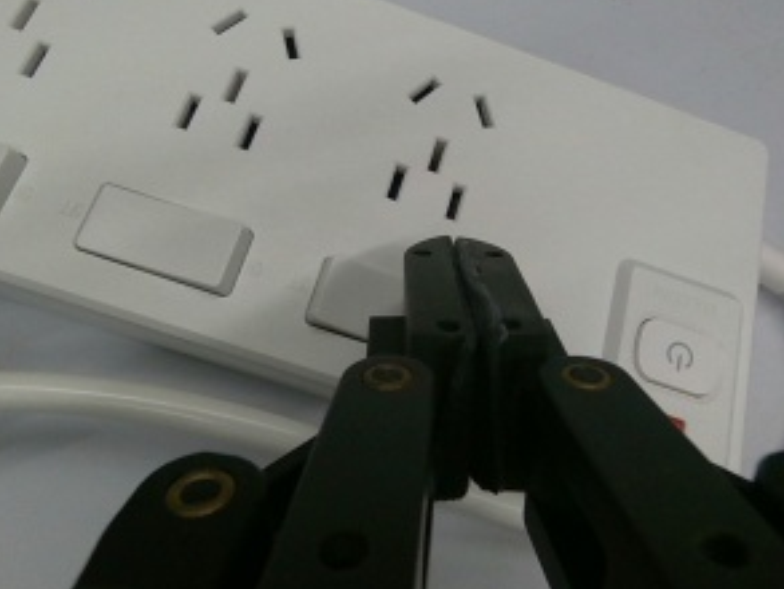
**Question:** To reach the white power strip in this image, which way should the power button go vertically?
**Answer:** up

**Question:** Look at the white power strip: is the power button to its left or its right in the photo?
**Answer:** right

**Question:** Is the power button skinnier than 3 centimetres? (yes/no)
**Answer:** yes

